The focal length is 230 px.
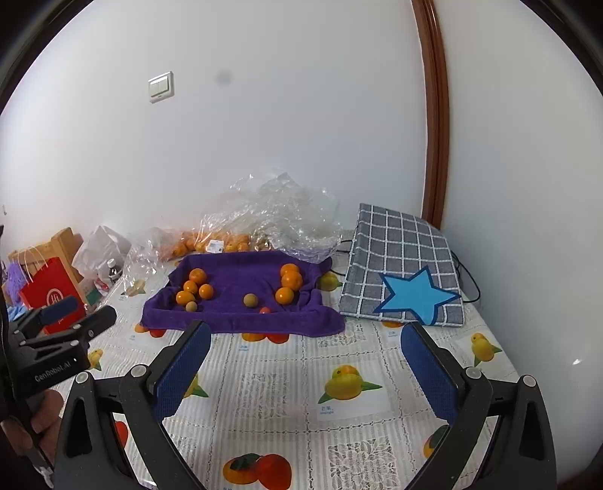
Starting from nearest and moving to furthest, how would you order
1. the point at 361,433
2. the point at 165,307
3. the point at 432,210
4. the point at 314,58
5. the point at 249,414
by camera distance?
the point at 361,433
the point at 249,414
the point at 165,307
the point at 314,58
the point at 432,210

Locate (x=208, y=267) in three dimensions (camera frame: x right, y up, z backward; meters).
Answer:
(-0.240, -0.026, -0.542)

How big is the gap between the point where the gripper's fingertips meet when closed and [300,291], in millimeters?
322

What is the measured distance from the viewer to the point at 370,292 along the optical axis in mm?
421

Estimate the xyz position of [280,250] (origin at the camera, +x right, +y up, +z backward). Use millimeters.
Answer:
(-58, 14, -537)

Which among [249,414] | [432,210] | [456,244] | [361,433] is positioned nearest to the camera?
[361,433]

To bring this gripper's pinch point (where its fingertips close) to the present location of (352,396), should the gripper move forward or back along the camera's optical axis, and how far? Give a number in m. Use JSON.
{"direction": "forward", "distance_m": 0.137}

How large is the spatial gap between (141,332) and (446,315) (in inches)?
22.74

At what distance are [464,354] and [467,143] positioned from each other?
0.502 m

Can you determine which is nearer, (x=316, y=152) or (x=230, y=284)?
(x=230, y=284)

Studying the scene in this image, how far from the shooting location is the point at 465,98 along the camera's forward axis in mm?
385

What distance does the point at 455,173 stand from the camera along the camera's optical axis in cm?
52.7

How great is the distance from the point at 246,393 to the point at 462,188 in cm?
67.2

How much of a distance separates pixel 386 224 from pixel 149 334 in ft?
1.918

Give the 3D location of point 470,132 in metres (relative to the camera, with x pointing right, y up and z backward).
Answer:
(0.415, 0.315, -0.414)

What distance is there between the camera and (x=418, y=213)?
69.8 centimetres

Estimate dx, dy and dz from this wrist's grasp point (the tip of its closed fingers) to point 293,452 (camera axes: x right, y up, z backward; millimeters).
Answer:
(-16, -196, -73)

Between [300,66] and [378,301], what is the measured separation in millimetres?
614

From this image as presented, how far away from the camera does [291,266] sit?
19.21 inches

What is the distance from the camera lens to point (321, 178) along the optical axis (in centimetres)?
64.0

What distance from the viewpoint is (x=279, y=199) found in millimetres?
564

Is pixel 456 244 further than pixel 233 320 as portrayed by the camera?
Yes

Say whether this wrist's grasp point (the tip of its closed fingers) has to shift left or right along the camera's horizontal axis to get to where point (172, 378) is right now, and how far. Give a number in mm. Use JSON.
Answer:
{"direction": "left", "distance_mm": 52}

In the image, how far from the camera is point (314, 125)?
562 mm

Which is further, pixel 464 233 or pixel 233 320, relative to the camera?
pixel 464 233

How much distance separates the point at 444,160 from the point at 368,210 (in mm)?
293

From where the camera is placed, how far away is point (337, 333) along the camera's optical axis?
36.9cm
